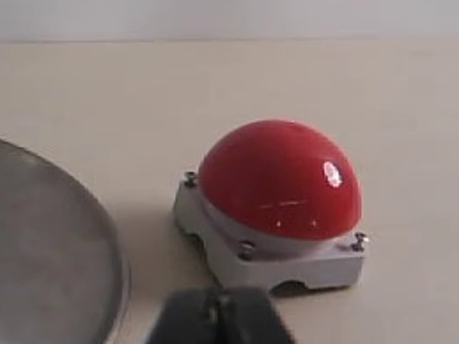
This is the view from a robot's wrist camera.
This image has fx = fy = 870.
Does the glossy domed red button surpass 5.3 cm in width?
yes
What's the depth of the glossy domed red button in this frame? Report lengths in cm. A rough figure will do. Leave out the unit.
45
